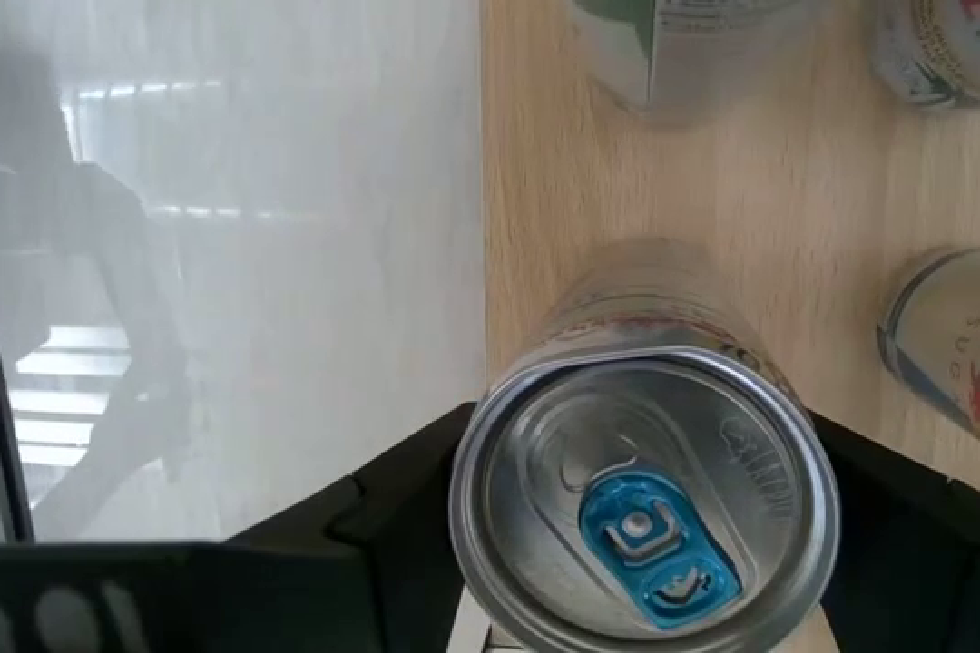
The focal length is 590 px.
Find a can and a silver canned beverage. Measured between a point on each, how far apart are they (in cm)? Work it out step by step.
Can: pixel (645, 501), depth: about 7.9 cm
Silver canned beverage: pixel (966, 53), depth: about 13.9 cm
Difference in the image plane: about 12.2 cm
Depth difference = 13.9 - 7.9 = 6.0 cm
Distance = sqrt(difference in the image plane^2 + depth difference^2) = sqrt(12.2^2 + 6.0^2) = 13.6 cm
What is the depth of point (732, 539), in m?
0.081
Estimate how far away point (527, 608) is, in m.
0.083
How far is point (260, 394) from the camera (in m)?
0.276
